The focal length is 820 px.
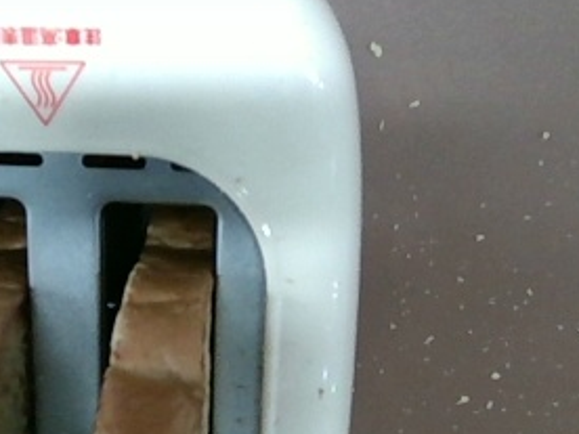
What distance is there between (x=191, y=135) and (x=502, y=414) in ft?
0.811

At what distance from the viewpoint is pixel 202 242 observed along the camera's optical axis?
0.180m

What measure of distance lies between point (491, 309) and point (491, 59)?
10.3cm

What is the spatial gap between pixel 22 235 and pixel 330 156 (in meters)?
0.076

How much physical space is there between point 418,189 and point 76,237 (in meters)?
0.190

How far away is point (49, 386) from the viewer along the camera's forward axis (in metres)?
0.180

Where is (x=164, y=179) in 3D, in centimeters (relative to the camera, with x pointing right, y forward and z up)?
(-2.6, 16.9, 0.8)

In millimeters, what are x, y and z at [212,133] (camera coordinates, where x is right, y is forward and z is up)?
(-16, 164, 17)

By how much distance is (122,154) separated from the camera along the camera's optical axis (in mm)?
165

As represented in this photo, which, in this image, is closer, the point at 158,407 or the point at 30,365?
the point at 158,407

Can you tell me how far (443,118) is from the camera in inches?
12.93

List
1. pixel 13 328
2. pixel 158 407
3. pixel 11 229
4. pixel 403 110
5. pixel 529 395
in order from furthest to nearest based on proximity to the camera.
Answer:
pixel 529 395
pixel 403 110
pixel 11 229
pixel 13 328
pixel 158 407

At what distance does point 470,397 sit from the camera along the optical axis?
357mm

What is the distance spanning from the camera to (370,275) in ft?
1.123

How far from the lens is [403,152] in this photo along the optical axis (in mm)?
331

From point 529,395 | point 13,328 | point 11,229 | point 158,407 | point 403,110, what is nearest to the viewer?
point 158,407

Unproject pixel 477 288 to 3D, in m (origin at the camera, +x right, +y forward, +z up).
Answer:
(0.078, 0.345, -0.030)

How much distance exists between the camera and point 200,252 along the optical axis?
180mm

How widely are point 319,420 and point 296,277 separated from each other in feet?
0.112

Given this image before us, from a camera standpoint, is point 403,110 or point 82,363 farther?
point 403,110

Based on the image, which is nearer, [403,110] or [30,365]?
[30,365]

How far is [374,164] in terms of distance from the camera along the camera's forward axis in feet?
1.087

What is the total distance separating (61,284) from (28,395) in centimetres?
2.6
